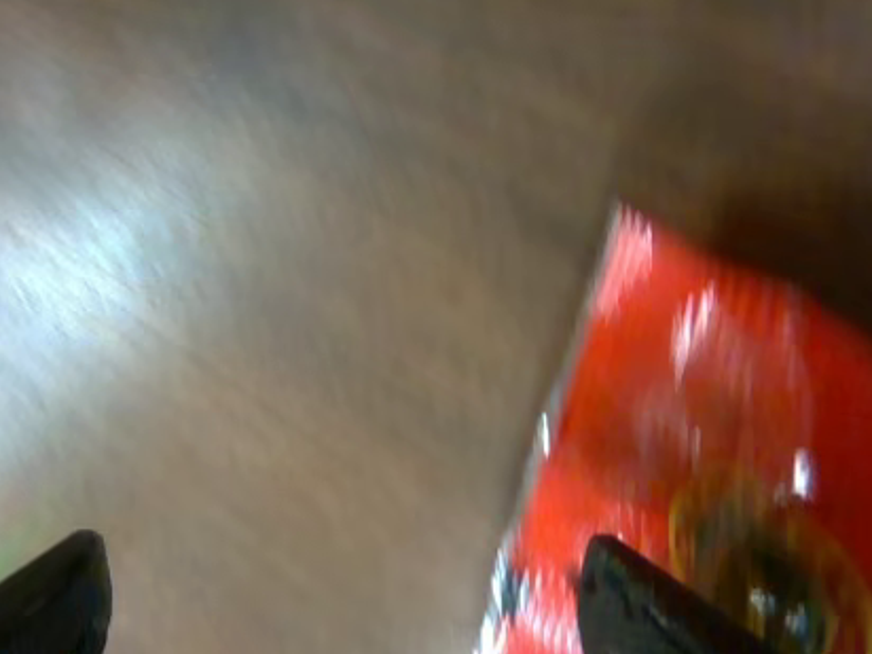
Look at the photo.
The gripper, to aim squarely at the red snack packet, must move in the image up.
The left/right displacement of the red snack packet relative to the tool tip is 62 millimetres to the right.
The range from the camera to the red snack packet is 92 millimetres.
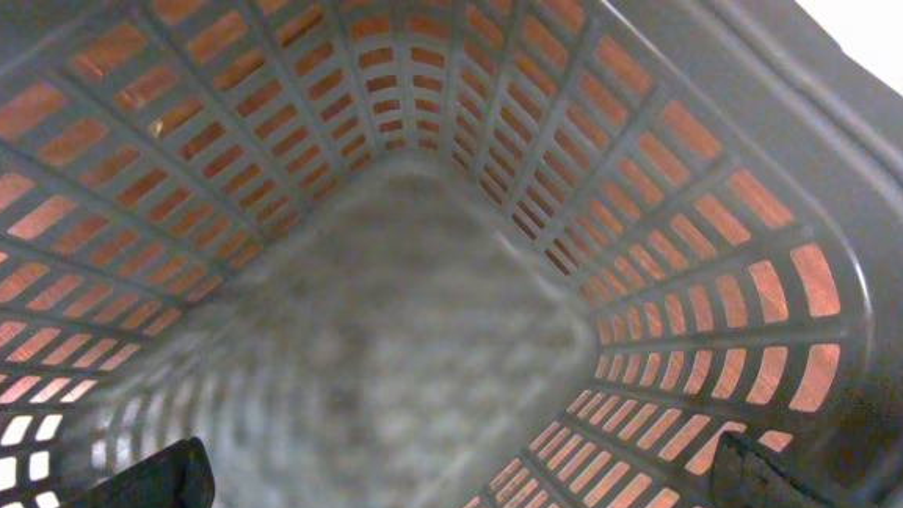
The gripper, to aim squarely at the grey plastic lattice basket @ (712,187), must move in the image up.
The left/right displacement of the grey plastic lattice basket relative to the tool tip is 95 millimetres to the right.
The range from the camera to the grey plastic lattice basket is 194 millimetres.
